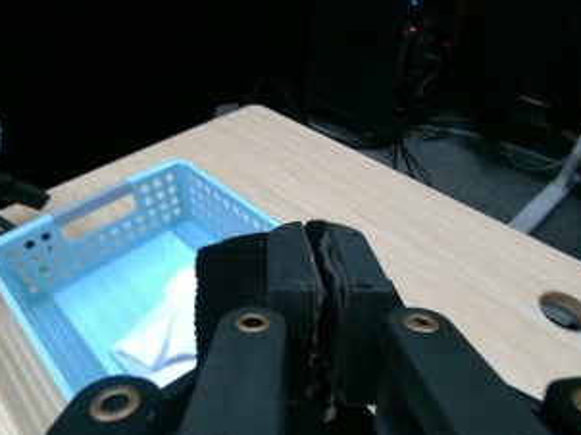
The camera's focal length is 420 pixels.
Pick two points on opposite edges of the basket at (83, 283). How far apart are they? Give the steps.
Real size ≈ 20.9 cm
Edges: (22, 328), (239, 196)
Size in the image = √((239 − 22)² + (328 − 196)²) = 254 px
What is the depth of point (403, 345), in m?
0.066
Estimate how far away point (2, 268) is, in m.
0.361
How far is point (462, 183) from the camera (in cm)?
161.0
